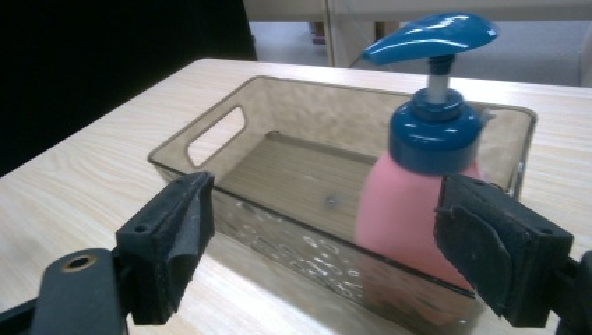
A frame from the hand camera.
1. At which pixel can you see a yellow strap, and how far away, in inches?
I can't tell, because I don't see any yellow strap.
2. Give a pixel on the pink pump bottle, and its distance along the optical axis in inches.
(411, 210), 5.4 in
